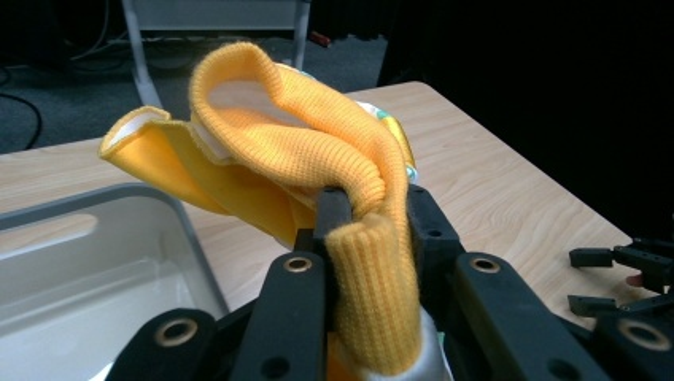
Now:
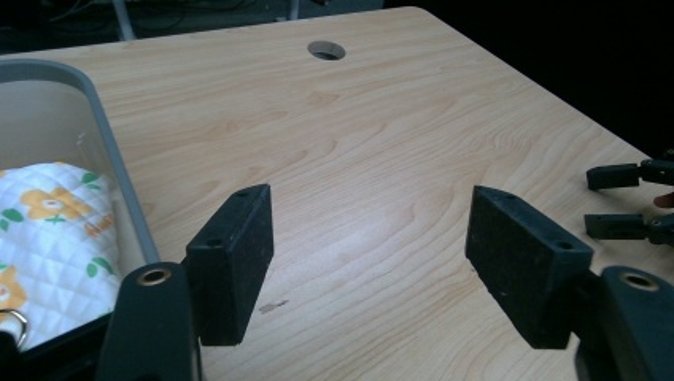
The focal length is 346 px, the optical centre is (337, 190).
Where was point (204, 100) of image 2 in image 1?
hidden
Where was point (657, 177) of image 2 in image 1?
[627, 261]
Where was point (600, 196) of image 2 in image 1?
[580, 272]
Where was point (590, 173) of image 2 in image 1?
[572, 254]
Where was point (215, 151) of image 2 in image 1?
[257, 234]
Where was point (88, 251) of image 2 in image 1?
hidden
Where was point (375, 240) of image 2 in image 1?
hidden
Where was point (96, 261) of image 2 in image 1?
hidden
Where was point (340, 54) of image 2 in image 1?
hidden
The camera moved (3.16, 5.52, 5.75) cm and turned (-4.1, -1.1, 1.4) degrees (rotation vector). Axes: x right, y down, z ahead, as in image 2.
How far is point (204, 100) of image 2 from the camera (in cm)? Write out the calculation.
Same point in image 1: hidden, so can't triangulate
Depth ≈ 33.8 cm
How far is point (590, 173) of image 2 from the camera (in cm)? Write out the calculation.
Same point in image 1: (572, 254)
Lens distortion: small
With the camera's turn undone = (572, 254) rotated by (4.1, 1.1, -1.4) degrees = (581, 224)
Parallax in y = 224 - 173 = 51 px
Pixels from centre = 224 - 190 = 34 px
Depth = (focal length * move down - pixels from centre * move ahead) / parallax = (346 * 5.52 - 34 * 5.75) / 51 = (1909.92 - 195.5) / 51 = 1714.42 / 51 = 33.6 cm
